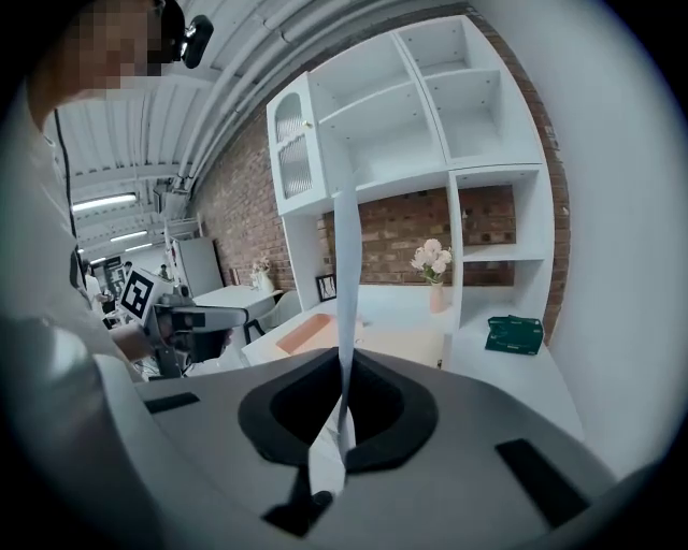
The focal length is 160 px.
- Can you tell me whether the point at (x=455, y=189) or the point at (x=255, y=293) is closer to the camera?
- The point at (x=455, y=189), it seems.
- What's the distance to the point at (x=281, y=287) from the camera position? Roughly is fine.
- Roughly 1.44 meters from the viewpoint.
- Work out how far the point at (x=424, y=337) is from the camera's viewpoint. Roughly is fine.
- About 0.49 meters from the camera.
